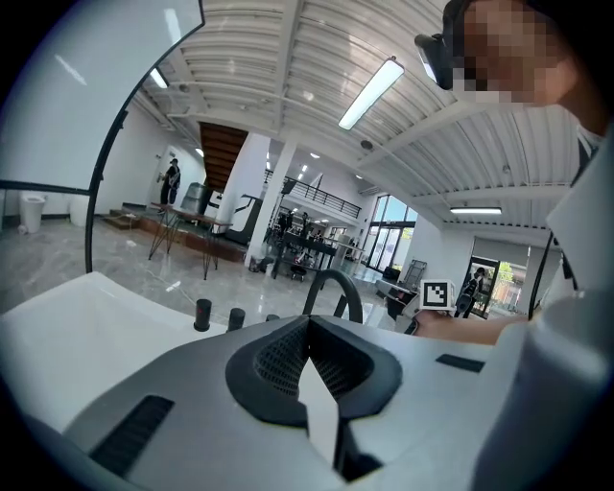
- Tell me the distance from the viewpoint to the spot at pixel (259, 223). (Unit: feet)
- 8.8 ft.
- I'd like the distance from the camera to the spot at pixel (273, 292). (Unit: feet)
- 6.6 ft.
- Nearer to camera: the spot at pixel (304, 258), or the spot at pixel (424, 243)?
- The spot at pixel (304, 258).
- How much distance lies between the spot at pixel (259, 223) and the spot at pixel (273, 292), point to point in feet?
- 4.4 ft.
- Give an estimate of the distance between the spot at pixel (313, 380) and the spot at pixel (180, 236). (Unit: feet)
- 10.8 ft.
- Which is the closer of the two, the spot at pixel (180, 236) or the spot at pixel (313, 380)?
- The spot at pixel (313, 380).
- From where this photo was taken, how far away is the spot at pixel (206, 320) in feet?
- 1.1 ft.
